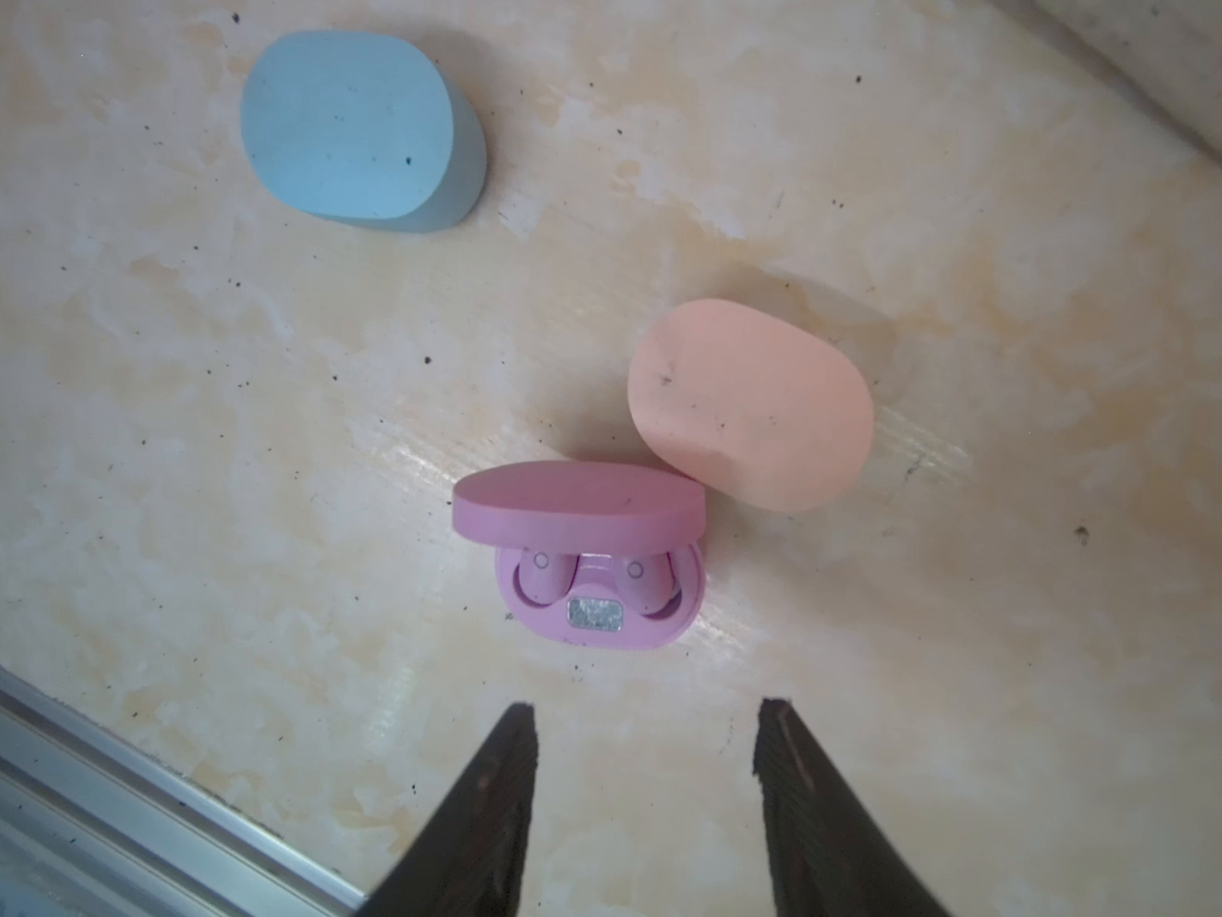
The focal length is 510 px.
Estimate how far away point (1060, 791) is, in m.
0.148
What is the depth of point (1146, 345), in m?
0.129
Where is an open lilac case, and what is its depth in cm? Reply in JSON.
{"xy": [619, 639], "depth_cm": 14.3}
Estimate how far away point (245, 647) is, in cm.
18.6
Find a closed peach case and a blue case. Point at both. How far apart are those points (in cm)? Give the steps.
Closed peach case: pixel (749, 406), depth: about 12.0 cm
Blue case: pixel (361, 131), depth: about 12.7 cm
Gap across the image: about 11.5 cm
Depth gap = 12.7 - 12.0 = 0.7 cm
Straight-line distance = sqrt(gap across the image^2 + depth gap^2) = sqrt(11.5^2 + 0.7^2) = 11.5 cm
